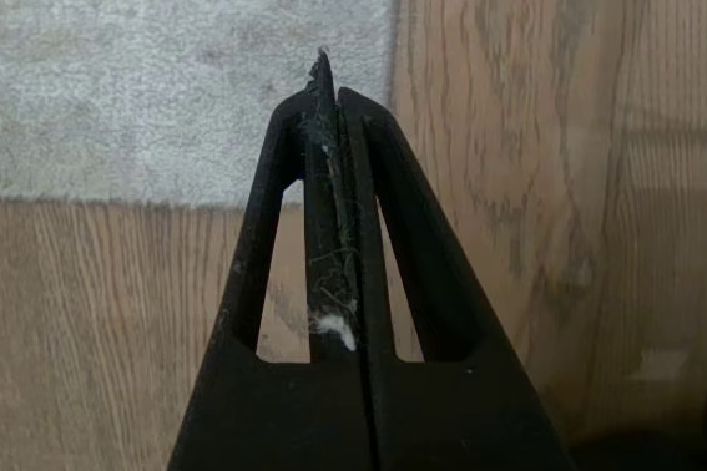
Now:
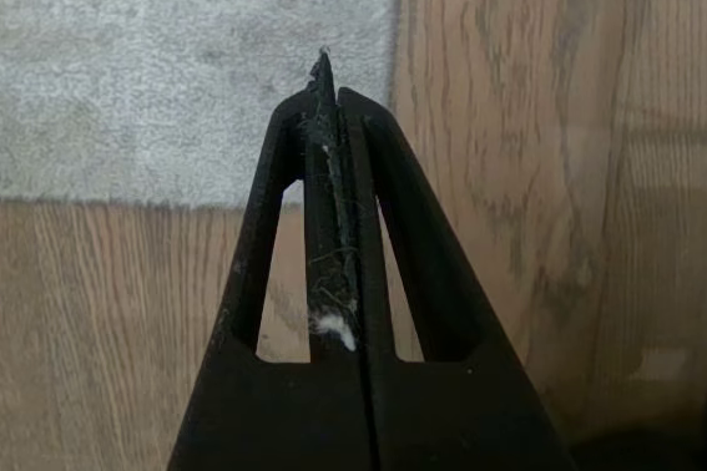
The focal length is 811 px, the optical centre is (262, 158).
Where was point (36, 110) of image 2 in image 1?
[36, 110]
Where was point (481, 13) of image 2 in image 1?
[481, 13]
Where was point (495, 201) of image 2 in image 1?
[495, 201]
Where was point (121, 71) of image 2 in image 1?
[121, 71]
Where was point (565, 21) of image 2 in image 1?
[564, 21]
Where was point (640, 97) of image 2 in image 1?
[639, 97]
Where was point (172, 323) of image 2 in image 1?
[172, 323]
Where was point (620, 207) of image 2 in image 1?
[619, 207]
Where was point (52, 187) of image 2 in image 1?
[52, 187]
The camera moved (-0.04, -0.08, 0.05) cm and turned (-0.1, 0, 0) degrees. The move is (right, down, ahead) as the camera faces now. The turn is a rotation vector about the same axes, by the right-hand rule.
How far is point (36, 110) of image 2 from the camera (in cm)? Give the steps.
Same point in image 1: (36, 110)
Lens distortion: small
With the camera's turn undone = (36, 110) rotated by (0.1, 0, 0) degrees = (36, 109)
Parallax in y = 109 − 110 = -1 px, too small to triangulate
Depth by eye ≈ 49.4 cm
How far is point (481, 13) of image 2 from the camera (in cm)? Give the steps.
Same point in image 1: (481, 13)
Lens distortion: small
With the camera's turn undone = (481, 13) rotated by (0.1, 0, 0) degrees = (481, 12)
Parallax in y = 12 − 13 = -1 px, too small to triangulate
Depth by eye ≈ 48.2 cm
